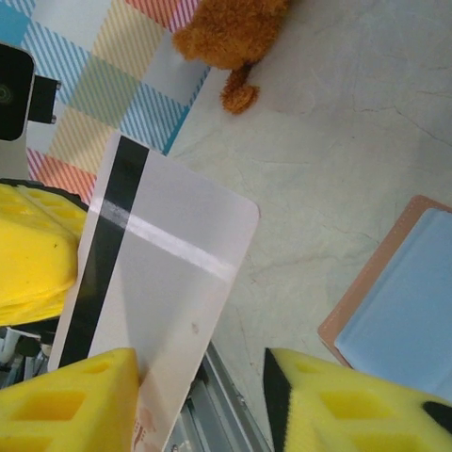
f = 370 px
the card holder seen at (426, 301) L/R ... right
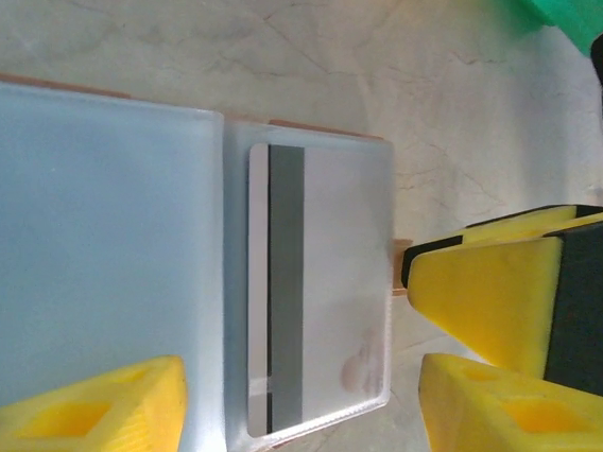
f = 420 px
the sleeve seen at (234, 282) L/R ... left
